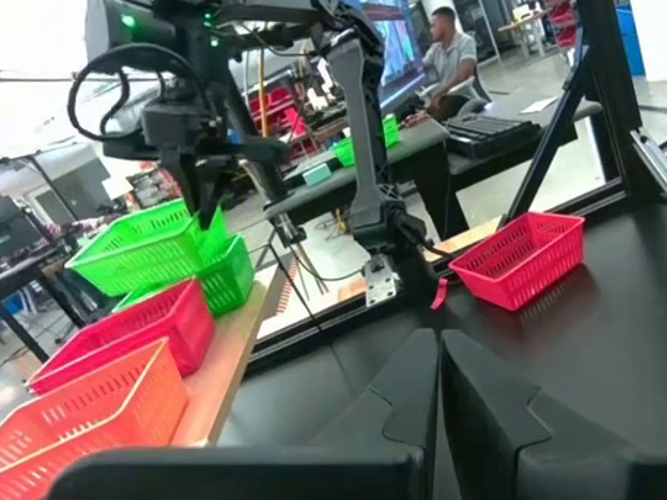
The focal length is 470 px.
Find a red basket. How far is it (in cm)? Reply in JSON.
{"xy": [502, 282], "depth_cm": 55.7}
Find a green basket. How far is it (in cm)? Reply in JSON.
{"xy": [152, 248], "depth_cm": 51.0}
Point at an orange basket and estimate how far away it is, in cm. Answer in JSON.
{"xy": [133, 423], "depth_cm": 32.2}
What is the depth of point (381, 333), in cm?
67.0
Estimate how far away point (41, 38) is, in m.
3.68
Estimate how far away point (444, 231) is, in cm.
111.9
